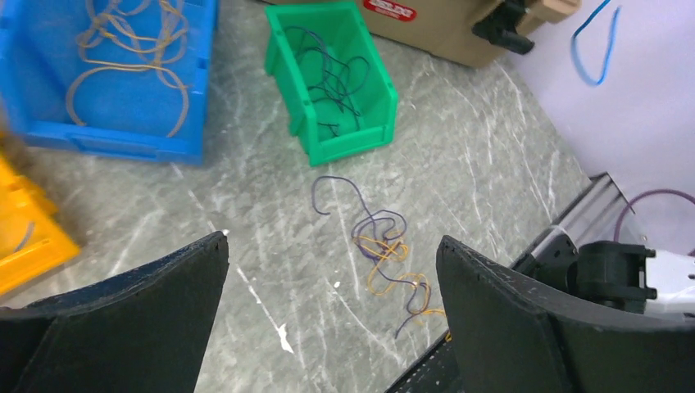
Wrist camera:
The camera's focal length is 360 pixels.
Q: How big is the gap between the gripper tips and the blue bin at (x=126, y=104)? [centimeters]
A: Around 35.5 centimetres.
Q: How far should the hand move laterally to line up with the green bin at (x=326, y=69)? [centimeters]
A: 2.6 centimetres to the left.
